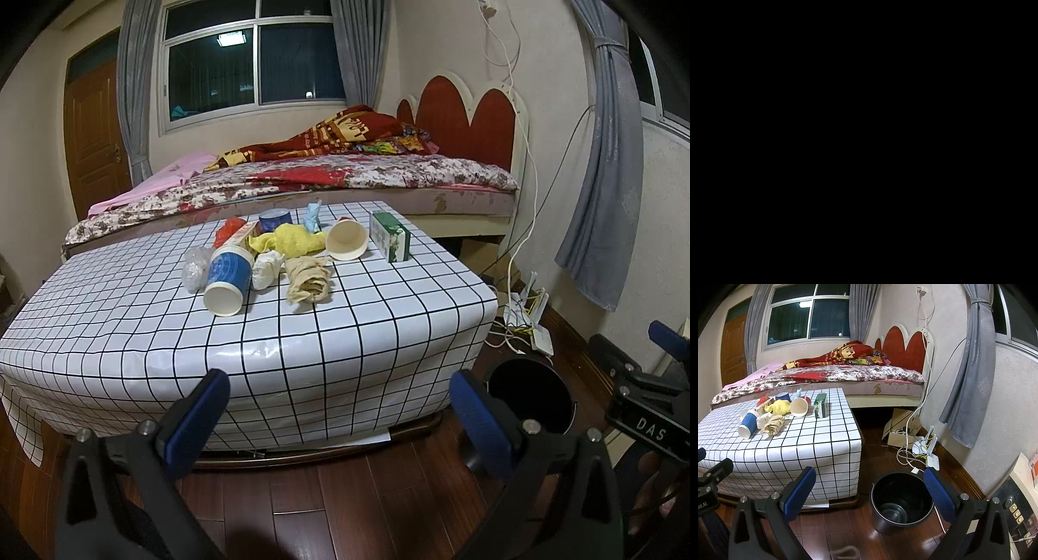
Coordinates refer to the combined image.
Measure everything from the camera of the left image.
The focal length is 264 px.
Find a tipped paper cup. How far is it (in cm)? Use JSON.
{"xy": [348, 239], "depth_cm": 43.6}
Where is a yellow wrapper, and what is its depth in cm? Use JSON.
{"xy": [293, 242], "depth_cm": 44.4}
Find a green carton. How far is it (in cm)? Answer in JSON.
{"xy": [390, 236], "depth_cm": 40.6}
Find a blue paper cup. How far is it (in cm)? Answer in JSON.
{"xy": [229, 276], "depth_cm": 31.9}
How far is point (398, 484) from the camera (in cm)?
48.4
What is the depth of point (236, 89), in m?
1.599
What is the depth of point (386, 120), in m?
1.395
